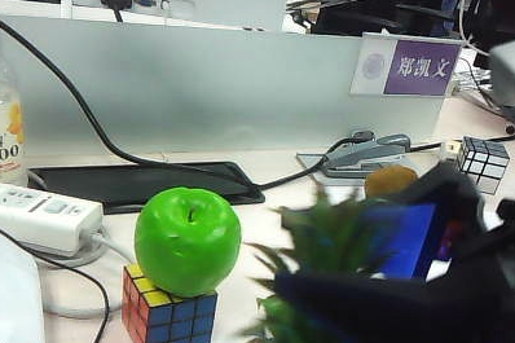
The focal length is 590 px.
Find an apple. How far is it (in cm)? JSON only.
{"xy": [186, 233], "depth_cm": 40.7}
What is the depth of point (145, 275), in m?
0.436
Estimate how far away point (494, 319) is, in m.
0.197
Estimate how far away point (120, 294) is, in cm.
52.4
